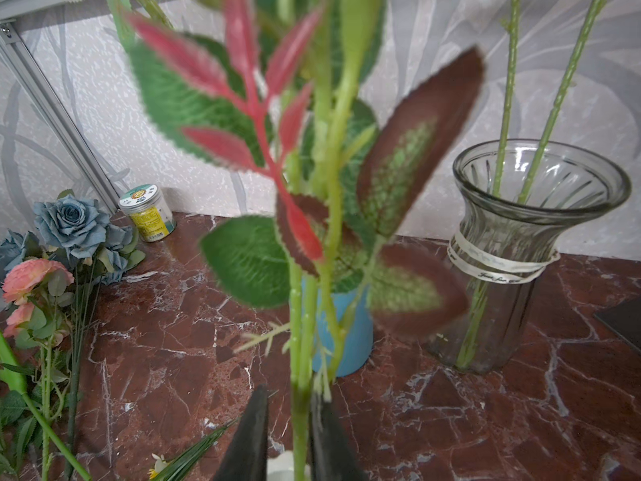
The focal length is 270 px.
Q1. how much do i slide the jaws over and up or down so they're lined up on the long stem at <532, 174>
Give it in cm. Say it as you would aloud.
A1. Twenty centimetres right and four centimetres up.

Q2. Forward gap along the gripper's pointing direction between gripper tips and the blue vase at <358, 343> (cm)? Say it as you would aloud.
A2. Fifteen centimetres.

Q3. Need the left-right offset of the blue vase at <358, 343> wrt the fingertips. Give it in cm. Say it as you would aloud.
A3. Seven centimetres right.

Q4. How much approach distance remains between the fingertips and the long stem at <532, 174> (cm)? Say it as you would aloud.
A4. Sixteen centimetres.

